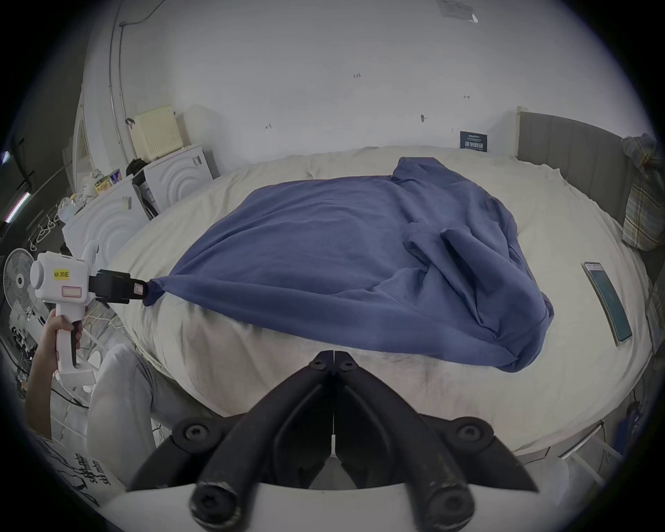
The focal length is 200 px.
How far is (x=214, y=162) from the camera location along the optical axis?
4.510 feet

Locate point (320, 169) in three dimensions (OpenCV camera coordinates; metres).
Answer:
(-0.042, -0.336, 0.633)

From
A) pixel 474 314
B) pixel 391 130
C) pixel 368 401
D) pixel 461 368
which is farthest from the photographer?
pixel 391 130

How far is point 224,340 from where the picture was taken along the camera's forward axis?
0.19m

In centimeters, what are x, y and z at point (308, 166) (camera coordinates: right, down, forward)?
(-9.4, -40.1, 72.1)

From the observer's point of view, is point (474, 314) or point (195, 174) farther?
point (195, 174)

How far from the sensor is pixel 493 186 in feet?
1.17

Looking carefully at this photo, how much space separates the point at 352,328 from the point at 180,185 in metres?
1.55

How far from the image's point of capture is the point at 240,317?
0.636 feet

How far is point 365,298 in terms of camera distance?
0.606ft

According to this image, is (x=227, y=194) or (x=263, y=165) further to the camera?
(x=263, y=165)

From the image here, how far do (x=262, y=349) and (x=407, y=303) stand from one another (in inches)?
5.89

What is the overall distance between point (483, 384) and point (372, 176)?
1.547 ft

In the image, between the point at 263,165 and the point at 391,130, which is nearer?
the point at 391,130

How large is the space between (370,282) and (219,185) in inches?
39.01

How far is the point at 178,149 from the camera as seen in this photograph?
1.12 metres

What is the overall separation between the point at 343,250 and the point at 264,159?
1361 mm

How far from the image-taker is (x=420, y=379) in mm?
135

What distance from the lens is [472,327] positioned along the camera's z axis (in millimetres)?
154

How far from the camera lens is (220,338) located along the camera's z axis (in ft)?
0.62

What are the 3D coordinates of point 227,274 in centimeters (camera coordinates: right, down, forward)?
(-14.2, 1.1, 24.4)

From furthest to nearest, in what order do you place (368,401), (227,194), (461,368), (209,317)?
(227,194)
(209,317)
(461,368)
(368,401)

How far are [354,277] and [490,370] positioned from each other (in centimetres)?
16.7
